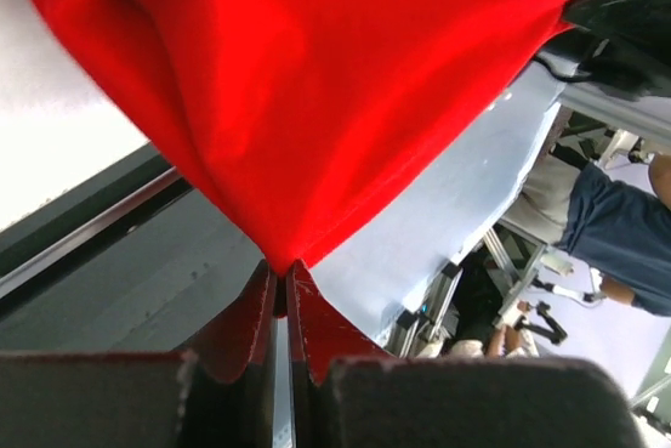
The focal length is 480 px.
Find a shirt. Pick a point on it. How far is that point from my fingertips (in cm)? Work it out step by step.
Where the fingertips would meet: pixel (272, 272), depth ≈ 14.9 cm
Shirt: pixel (619, 225), depth ≈ 163.2 cm
Ahead = object depth - fingertip depth = 163.2 - 14.9 = 148.3 cm
Right of the fingertips ≈ 119.8 cm
Down from the fingertips ≈ 0.7 cm
Distance = √(ahead² + right² + down²) = √(148.3² + 119.8² + 0.7²) = 190.6 cm
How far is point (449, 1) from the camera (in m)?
0.174
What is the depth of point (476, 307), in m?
2.941
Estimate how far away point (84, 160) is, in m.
0.189
